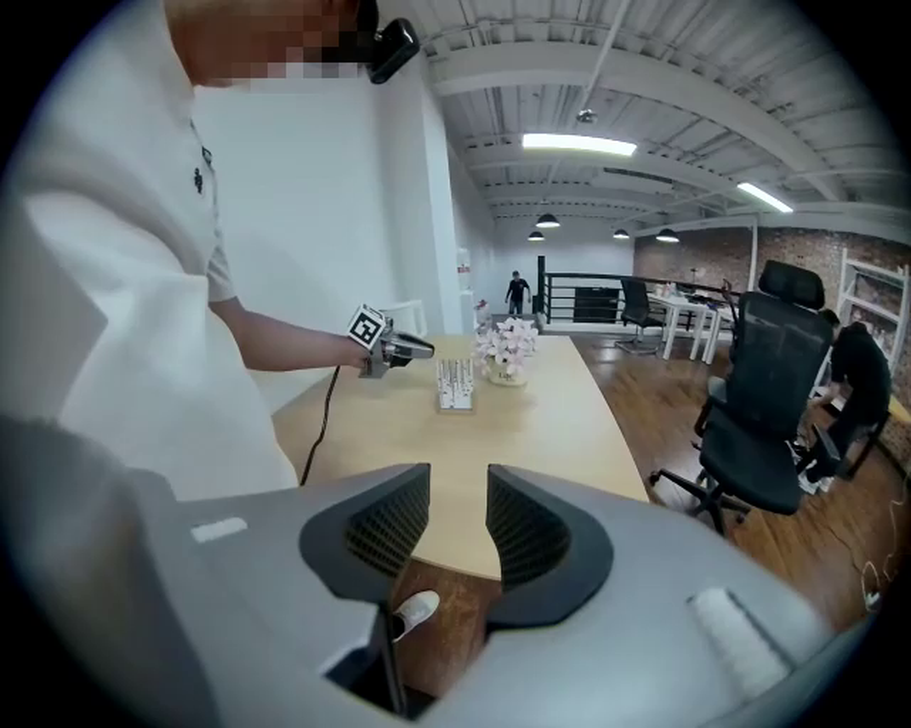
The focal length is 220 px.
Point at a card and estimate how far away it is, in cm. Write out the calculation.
Position in the image: (456, 381)
Opposite edges: (437, 385), (473, 385)
Size in the image = 473 - 437 = 36 px
Real size ≈ 8.7 cm
Distance = focal length * real size / size in the image = 220 * 8.7 / 36 = 53.2 cm
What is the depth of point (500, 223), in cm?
455.7
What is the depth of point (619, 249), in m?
4.150
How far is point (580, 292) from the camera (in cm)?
367.4
